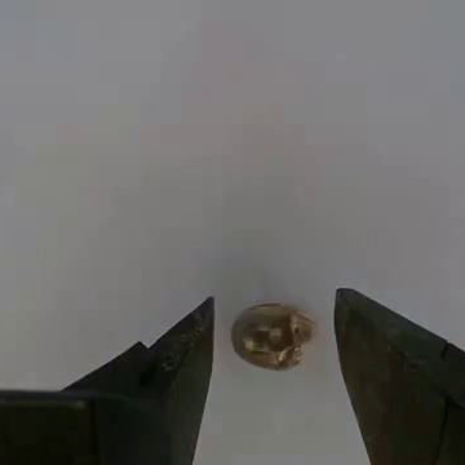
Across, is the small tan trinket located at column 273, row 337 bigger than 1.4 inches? no
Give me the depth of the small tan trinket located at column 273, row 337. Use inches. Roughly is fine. 5 inches
